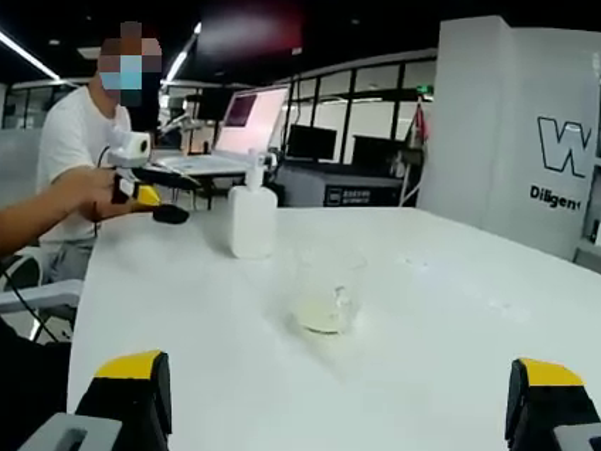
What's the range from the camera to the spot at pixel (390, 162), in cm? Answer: 288.0 cm
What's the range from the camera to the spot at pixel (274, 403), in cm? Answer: 21.8 cm
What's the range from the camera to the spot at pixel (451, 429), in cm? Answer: 18.4 cm
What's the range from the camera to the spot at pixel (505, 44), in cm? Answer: 182.5 cm
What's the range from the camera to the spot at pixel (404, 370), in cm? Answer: 26.5 cm
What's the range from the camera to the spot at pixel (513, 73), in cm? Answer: 183.4 cm
